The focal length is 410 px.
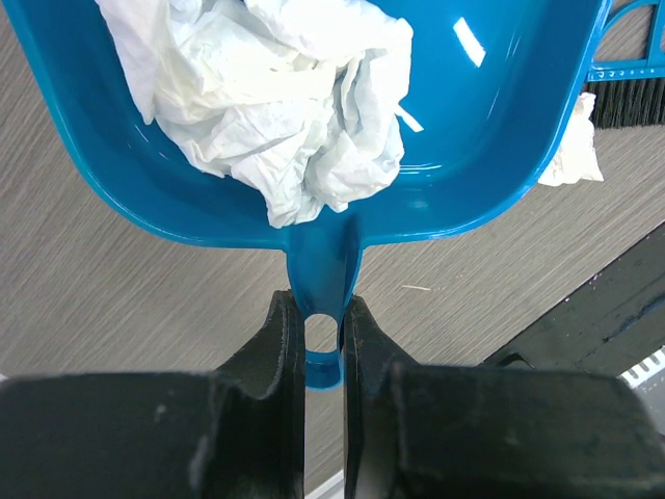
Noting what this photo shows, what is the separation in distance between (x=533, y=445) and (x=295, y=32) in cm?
7.4

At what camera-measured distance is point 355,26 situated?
7.6 centimetres

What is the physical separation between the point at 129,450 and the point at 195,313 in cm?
33.0

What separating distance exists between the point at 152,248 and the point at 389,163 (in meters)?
0.28

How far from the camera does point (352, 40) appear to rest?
7.7cm

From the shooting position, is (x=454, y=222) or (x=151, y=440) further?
(x=454, y=222)

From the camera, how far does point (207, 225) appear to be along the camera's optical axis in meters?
0.11

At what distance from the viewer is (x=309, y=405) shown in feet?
1.25

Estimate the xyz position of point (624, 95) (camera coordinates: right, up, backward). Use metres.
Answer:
(0.202, 0.108, -0.279)

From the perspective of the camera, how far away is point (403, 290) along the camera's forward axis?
0.34m

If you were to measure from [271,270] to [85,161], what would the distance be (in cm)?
23.8

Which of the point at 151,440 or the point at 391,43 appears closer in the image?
the point at 151,440

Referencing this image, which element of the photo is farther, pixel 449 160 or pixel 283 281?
pixel 283 281

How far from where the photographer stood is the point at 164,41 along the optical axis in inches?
3.11

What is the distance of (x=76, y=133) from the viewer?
9.2 cm

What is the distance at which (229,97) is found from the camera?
0.271ft

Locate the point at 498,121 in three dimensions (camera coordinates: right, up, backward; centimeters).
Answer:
(4.5, 3.6, -11.1)
